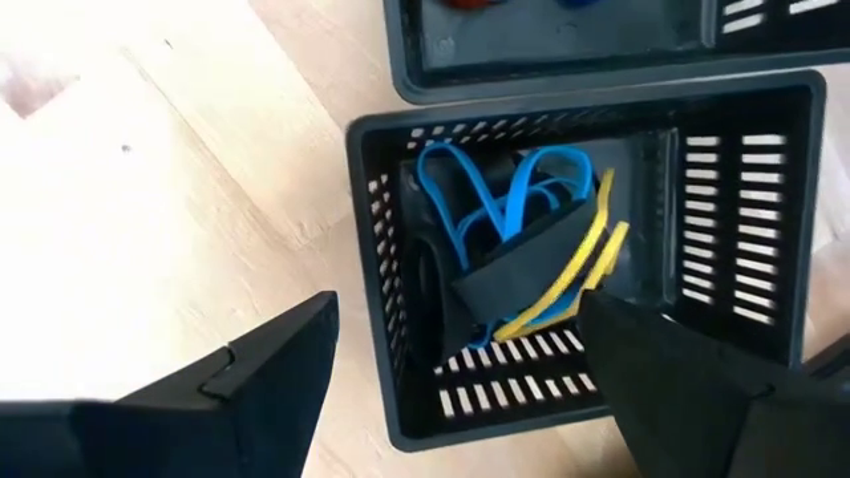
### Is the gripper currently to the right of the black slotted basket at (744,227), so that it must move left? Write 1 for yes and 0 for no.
0

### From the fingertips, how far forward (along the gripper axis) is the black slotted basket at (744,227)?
Approximately 6.3 cm.

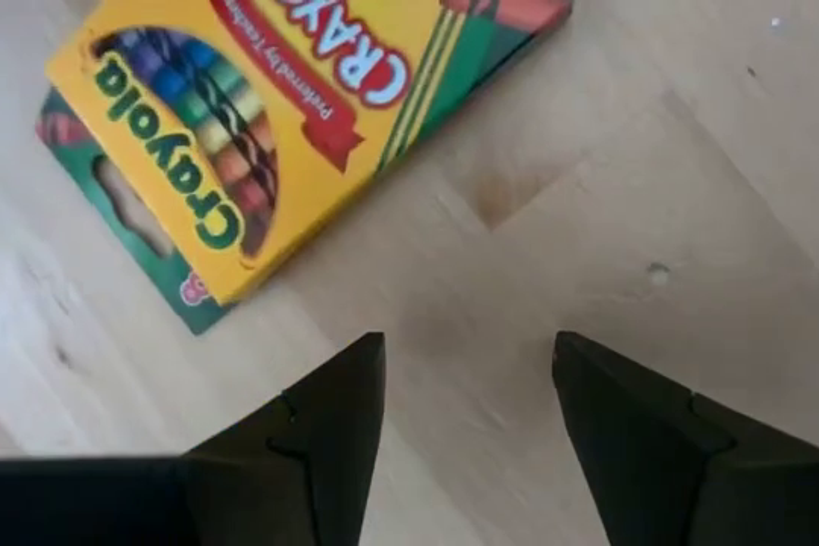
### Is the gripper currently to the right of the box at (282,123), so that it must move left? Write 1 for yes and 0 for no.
1

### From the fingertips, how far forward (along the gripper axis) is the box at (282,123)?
Approximately 1.7 cm.

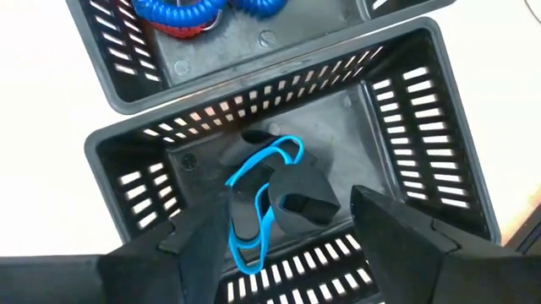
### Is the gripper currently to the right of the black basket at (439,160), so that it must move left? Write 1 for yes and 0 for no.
0

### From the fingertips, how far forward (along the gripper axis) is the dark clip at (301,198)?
Approximately 3.2 cm.

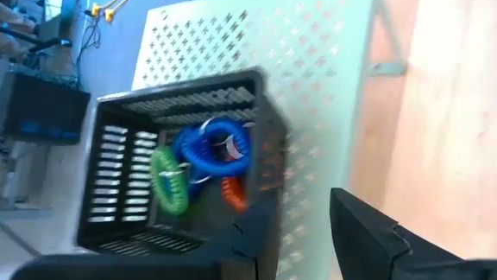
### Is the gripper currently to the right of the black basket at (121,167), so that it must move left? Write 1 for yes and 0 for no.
1

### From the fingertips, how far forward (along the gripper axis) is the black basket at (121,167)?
Approximately 11.5 cm.

